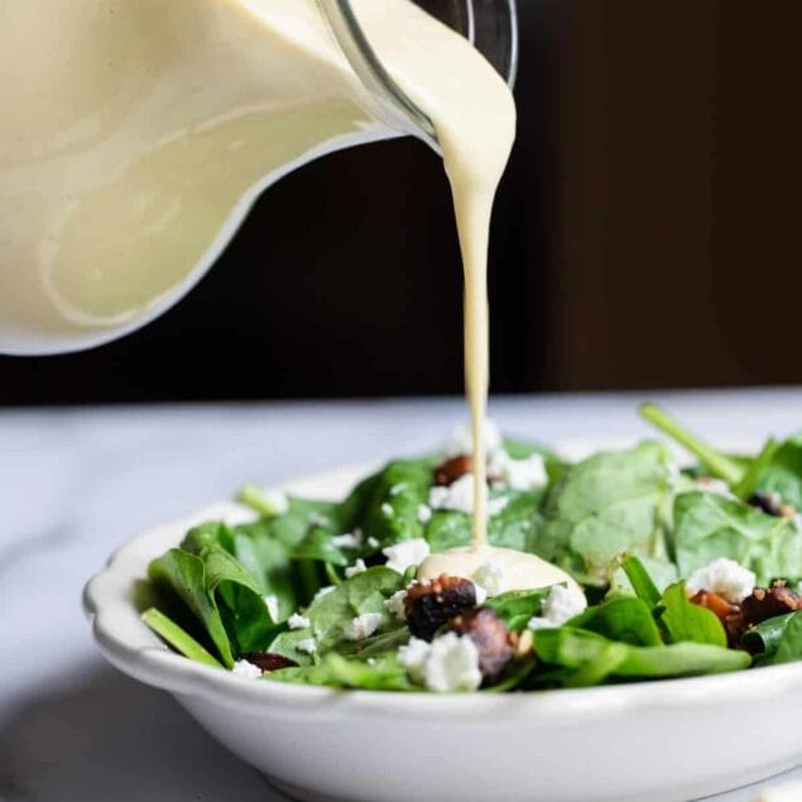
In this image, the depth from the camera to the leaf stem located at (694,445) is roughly 0.758 m.
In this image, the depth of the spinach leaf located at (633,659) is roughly 0.527 m.
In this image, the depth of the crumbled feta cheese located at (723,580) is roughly 0.624 m.
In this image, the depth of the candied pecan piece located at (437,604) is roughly 0.555 m.
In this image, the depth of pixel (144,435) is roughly 0.986 m.
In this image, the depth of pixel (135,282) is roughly 0.635 m.
